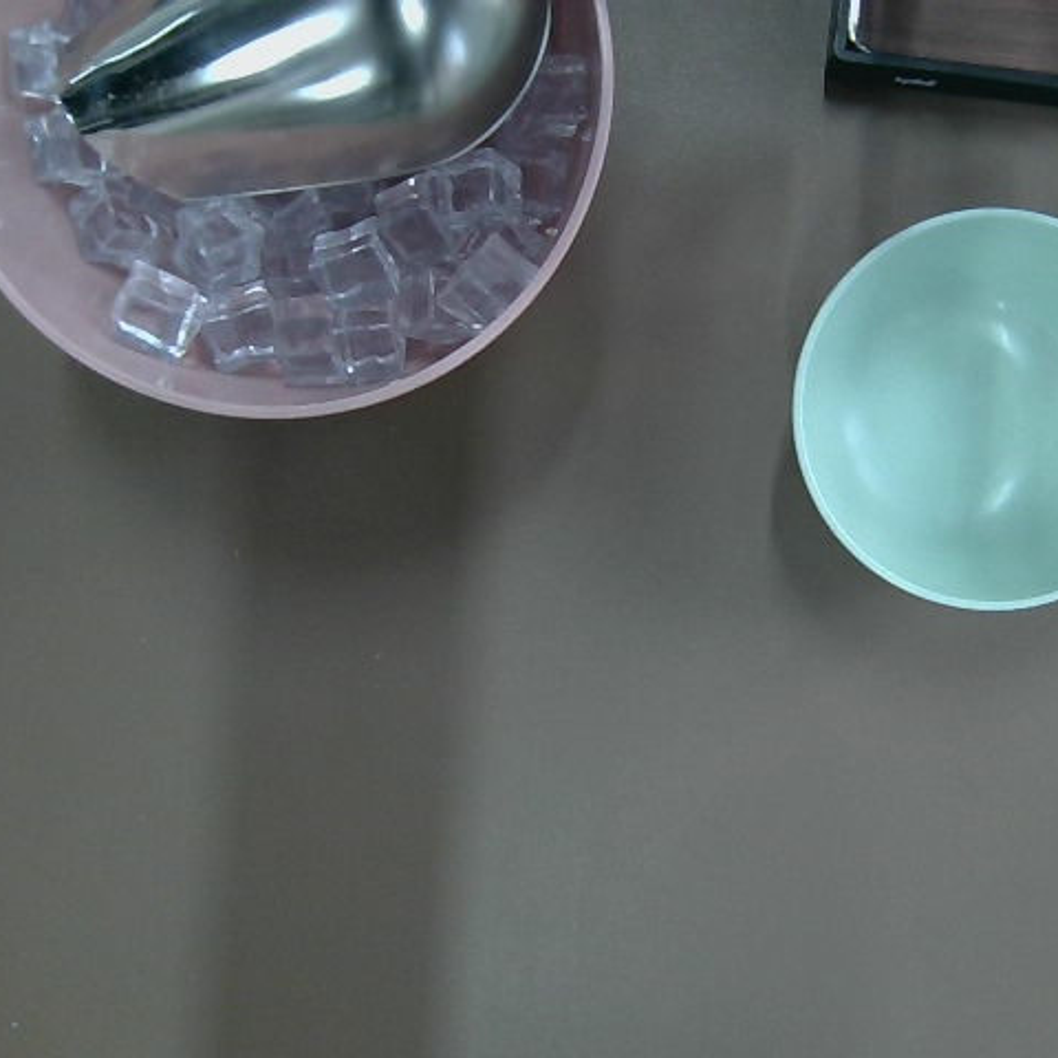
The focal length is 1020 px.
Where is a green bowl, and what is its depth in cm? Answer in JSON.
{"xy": [992, 408], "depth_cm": 39.2}
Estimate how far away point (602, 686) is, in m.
0.398
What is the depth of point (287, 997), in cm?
39.5
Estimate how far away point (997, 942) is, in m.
0.403
